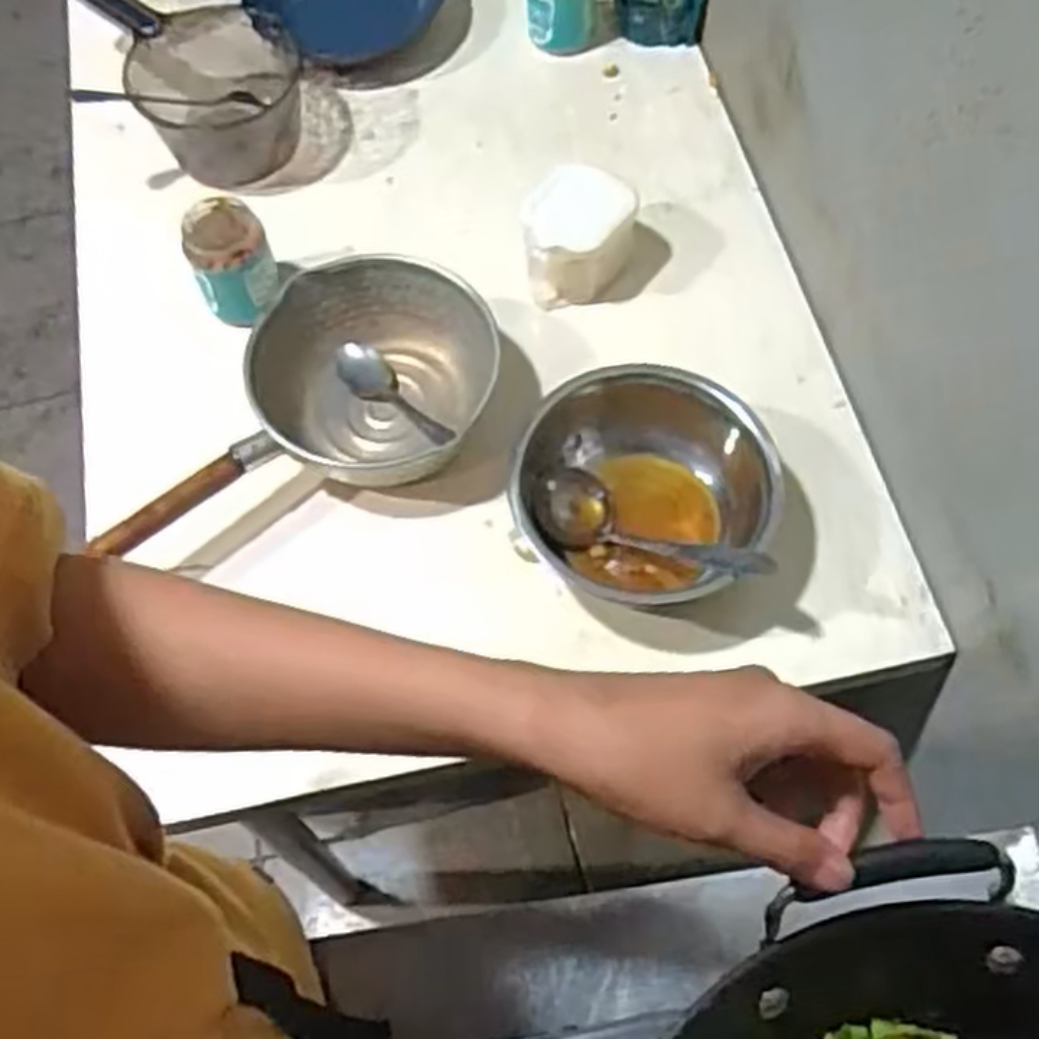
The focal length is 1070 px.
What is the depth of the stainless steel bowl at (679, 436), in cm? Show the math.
Edges: (507, 486), (783, 484)
True span ~ 19.9 cm
Span in the image = sqrt((783 - 507)**2 + (486 - 484)**2) = 276 px
Depth = focal length * true span / span in the image = 1070 * 19.9 / 276 = 77.1 cm
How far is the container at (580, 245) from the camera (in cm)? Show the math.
Edges: (580, 163), (580, 305)
True span ~ 11.7 cm
Span in the image = 305 - 163 = 142 px
Depth = focal length * true span / span in the image = 1070 * 11.7 / 142 = 88.2 cm
